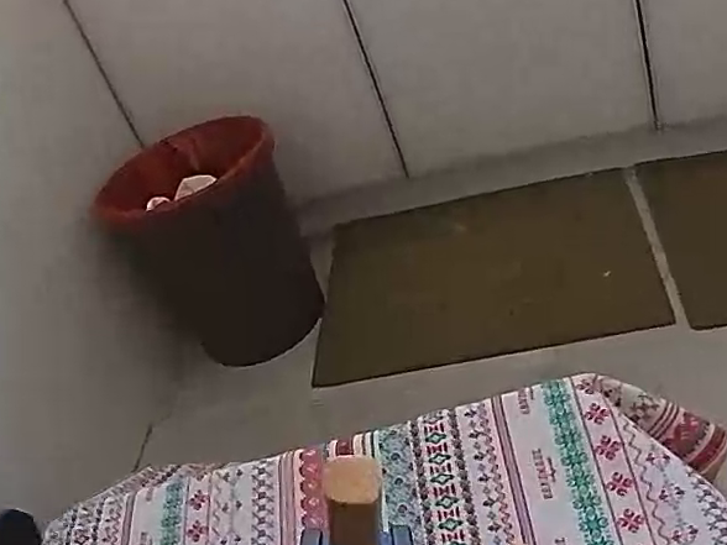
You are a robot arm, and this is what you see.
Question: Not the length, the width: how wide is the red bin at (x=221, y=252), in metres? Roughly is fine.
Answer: 0.22 metres

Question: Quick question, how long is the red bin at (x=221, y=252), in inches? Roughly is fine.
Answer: 15 inches

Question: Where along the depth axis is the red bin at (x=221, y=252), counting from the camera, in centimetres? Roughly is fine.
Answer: 98 centimetres

